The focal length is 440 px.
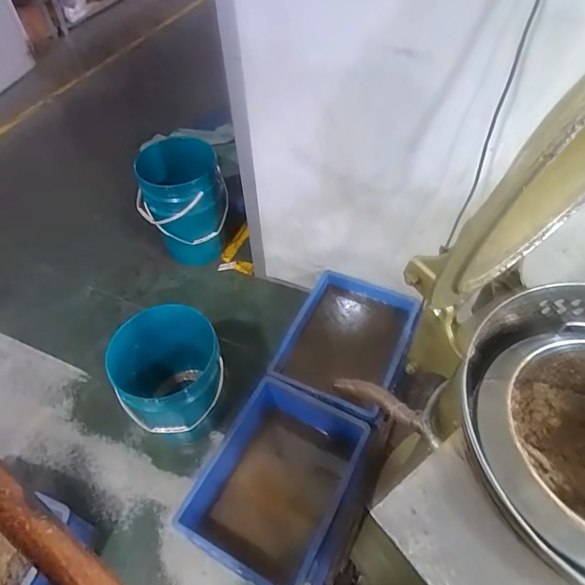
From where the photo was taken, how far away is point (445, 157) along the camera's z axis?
1.182m

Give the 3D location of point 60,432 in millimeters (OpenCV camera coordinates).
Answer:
(-739, 445, 1416)

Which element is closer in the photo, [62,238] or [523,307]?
[523,307]

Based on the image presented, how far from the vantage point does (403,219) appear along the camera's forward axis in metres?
1.390

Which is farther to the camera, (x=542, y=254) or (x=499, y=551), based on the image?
(x=542, y=254)

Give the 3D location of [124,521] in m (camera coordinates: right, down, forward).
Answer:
(-0.481, 0.657, 1.277)

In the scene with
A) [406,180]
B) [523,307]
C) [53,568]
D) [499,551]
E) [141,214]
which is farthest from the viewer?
[141,214]

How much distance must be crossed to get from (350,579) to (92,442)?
863 millimetres

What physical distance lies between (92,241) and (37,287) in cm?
29.4

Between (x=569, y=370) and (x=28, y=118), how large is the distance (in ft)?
8.653

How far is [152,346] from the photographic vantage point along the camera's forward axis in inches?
52.11

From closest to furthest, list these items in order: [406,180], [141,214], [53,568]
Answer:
[53,568], [406,180], [141,214]

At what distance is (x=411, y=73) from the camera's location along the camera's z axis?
1.112 meters

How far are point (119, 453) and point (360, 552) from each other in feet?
2.510

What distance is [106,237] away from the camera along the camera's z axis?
1794 mm

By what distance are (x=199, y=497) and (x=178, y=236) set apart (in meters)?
0.914

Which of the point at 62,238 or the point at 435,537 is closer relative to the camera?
the point at 435,537

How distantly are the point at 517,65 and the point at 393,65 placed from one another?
32.0cm

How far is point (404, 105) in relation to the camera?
3.908 feet

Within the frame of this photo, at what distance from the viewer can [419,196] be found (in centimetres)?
131.2

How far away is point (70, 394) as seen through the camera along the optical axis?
151.1 cm

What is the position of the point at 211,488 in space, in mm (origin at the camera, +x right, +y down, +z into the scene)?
(-227, 546, 1241)

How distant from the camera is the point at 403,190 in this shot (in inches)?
52.22
